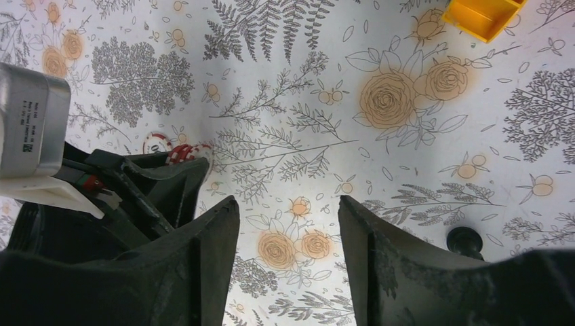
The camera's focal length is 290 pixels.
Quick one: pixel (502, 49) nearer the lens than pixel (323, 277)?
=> Yes
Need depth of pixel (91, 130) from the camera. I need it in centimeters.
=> 33.7
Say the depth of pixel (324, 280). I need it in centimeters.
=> 27.8
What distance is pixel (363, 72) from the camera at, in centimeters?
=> 22.1
